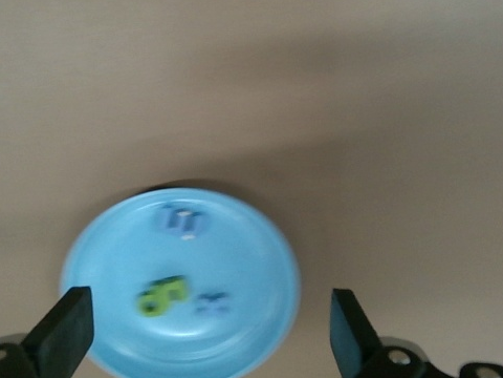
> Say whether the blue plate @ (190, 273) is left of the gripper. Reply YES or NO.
YES
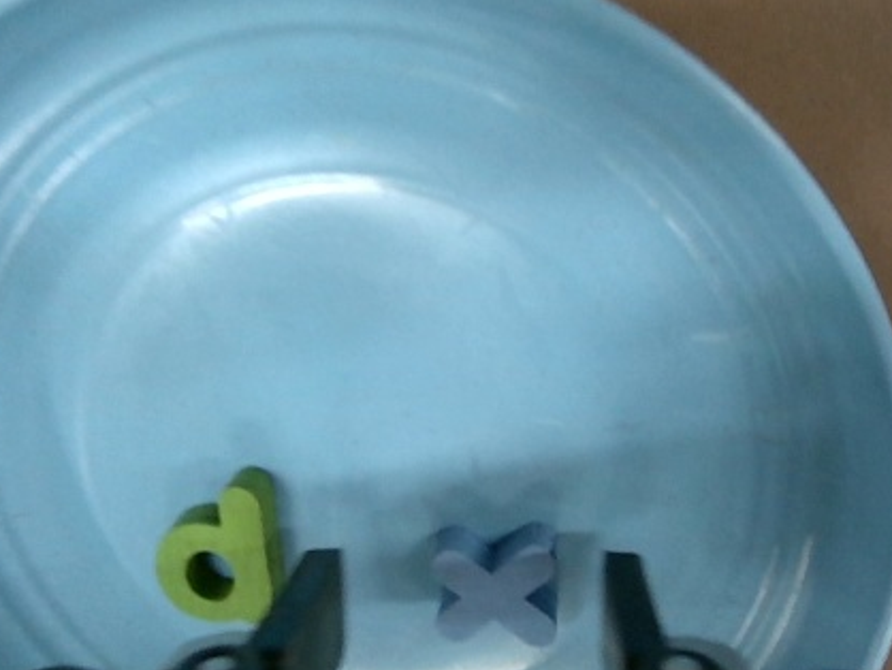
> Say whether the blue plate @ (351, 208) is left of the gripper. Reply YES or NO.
YES
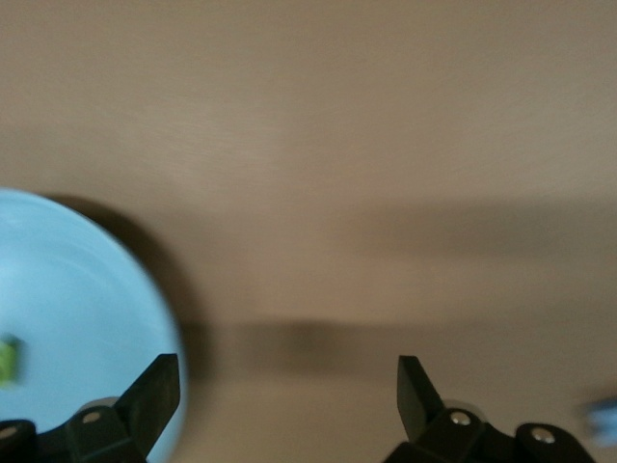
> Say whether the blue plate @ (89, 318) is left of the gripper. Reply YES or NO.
YES
